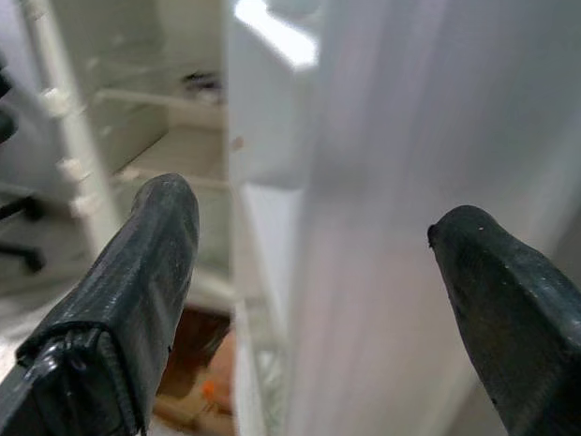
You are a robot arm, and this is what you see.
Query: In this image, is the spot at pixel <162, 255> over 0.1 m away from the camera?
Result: No
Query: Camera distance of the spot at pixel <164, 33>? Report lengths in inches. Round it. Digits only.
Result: 34
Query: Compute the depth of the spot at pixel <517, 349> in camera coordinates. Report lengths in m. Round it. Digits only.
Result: 0.07
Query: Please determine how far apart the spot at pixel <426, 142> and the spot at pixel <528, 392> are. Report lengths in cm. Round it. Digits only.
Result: 9
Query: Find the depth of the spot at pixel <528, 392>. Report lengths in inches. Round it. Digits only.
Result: 3
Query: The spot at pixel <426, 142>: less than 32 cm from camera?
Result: Yes
